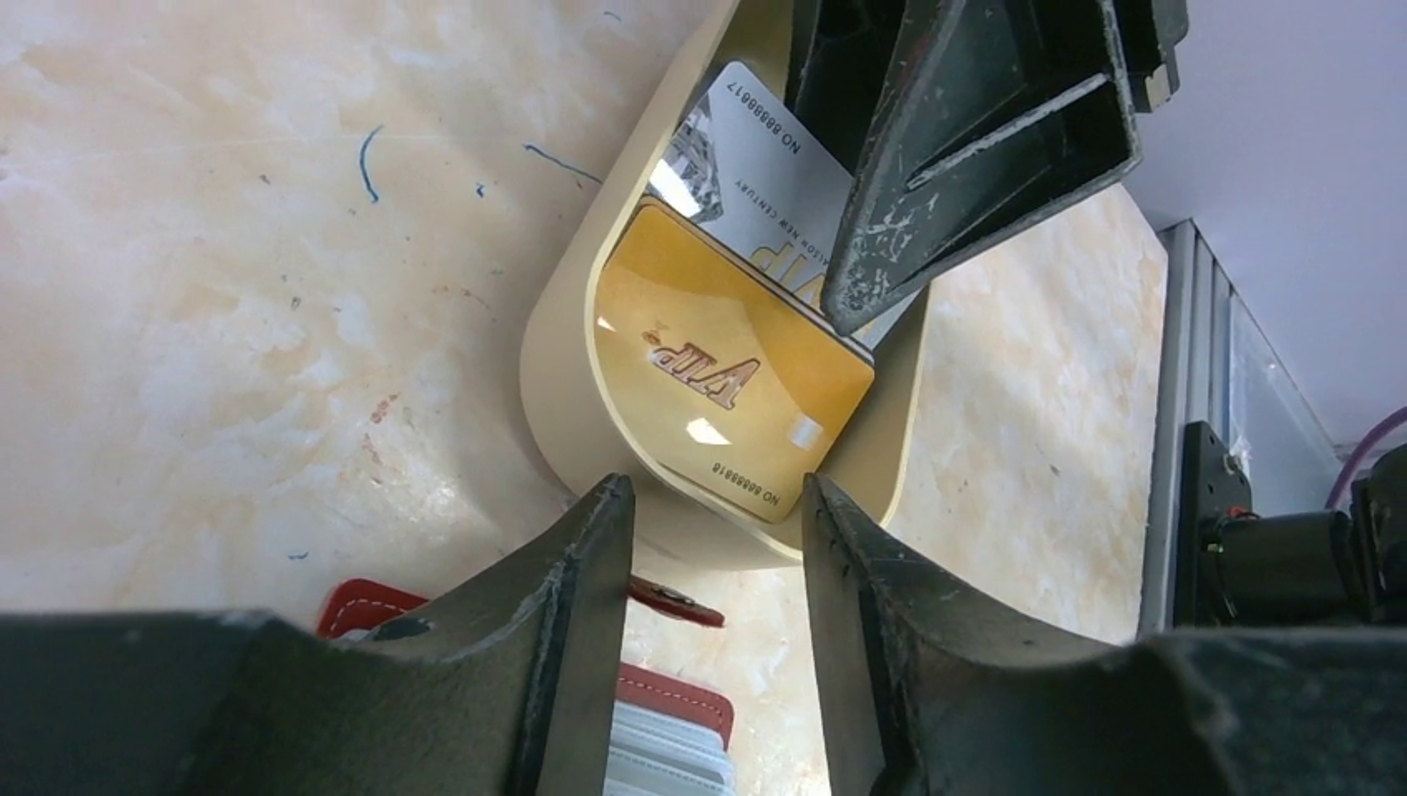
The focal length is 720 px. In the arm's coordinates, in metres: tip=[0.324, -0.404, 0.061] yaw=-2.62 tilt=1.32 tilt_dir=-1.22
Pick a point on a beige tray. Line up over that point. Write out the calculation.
Beige tray: pixel (691, 523)
Spot straight below the gripper: (708, 493)
Gap right in the picture: about 0.002 m
Gap up in the picture: about -0.004 m
Picture right, in the arm's axes = (cos(yaw), sin(yaw)) = (cos(-2.62), sin(-2.62)) = (-0.867, -0.498)
Picture up, in the arm's axes = (-sin(yaw), cos(yaw)) = (0.498, -0.867)
Move = gap right * picture right + gap up * picture up = 0.002 * (-0.867, -0.498) + (-0.004) * (0.498, -0.867) = (-0.004, 0.002) m
New position = tip + move = (0.324, -0.404) + (-0.004, 0.002) = (0.320, -0.402) m
Distance to move = sqrt((-0.004)^2 + 0.002^2) = 0.004 m
Lined up before the move (within 0.02 m)? 0.004 < 0.02, so yes
